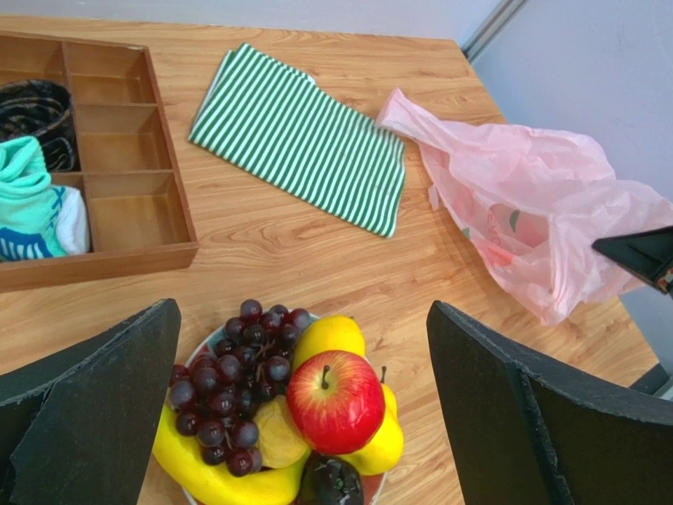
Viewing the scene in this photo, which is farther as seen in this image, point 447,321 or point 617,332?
point 617,332

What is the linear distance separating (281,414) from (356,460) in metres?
0.083

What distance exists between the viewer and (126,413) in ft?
0.335

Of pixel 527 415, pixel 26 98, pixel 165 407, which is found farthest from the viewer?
pixel 26 98

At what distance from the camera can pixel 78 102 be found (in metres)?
0.435

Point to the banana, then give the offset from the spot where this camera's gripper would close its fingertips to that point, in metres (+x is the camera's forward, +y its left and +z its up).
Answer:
(203, 479), offset (0.179, 0.087, -0.148)

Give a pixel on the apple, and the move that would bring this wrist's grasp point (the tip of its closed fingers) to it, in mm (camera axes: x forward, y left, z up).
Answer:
[336,401], offset (184, -10, -89)

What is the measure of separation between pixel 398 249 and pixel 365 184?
0.322 ft

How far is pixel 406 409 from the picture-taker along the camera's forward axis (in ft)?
1.675

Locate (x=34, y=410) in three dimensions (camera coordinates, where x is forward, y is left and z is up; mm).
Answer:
(66, 46, -24)

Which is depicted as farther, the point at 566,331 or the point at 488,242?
the point at 566,331

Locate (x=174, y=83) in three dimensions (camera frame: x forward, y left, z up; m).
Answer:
(0.557, 0.204, 0.211)

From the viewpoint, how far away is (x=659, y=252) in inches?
19.75

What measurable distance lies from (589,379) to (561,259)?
0.517 metres

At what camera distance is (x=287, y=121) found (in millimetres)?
609

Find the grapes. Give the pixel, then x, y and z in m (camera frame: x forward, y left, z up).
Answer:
(223, 394), at (0.332, 0.084, -0.106)

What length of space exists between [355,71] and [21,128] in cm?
50.8

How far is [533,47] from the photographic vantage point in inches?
35.34

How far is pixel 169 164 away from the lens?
45.6cm

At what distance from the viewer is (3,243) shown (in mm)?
339
